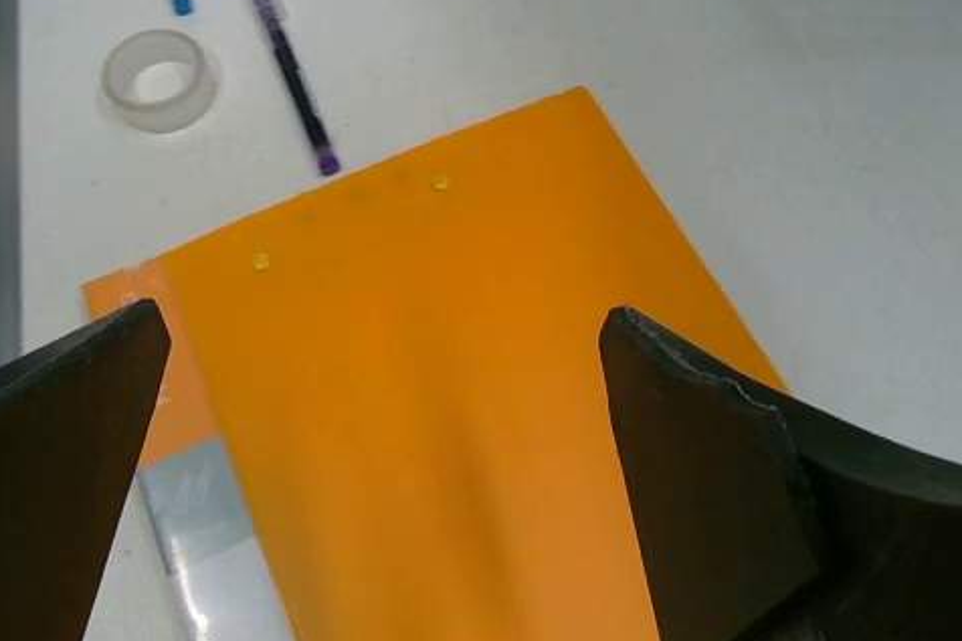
Question: If the photo were mistakenly rotated 180 degrees and then flipped top-to-bottom, which side of centre would the tape roll be on, right or left?
Answer: right

Question: Would a gripper entering from the left border of the photo reach the tape roll sooner than one entering from the right border?
Answer: yes

